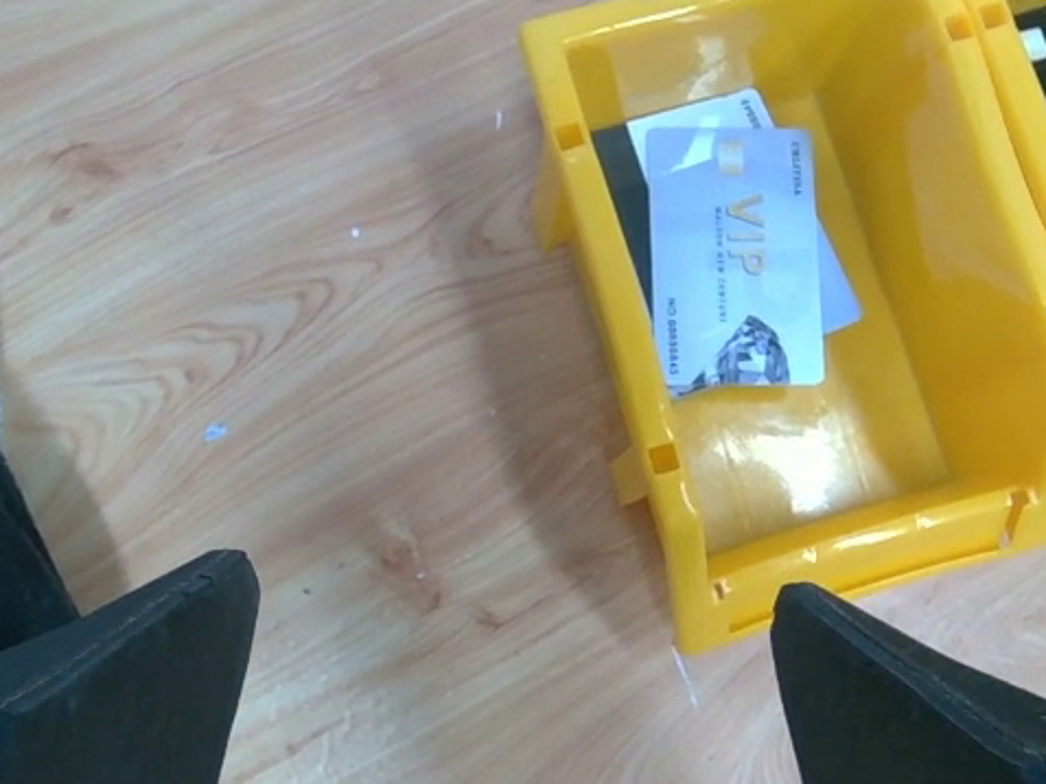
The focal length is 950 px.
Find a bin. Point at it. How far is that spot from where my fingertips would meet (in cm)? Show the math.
Where the fingertips would meet: at (495, 589), depth ≈ 14.9 cm
Bin: at (861, 482), depth ≈ 31.3 cm
Forward = object depth - fingertip depth = 31.3 - 14.9 = 16.4 cm
Right of the fingertips ≈ 12.0 cm
Down from the fingertips ≈ -1.5 cm
Total distance = √(forward² + right² + down²) = √(16.4² + 12.0² + (-1.5)²) = 20.4 cm
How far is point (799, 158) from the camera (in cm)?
30.5
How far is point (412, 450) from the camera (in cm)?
31.8
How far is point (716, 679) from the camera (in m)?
0.310
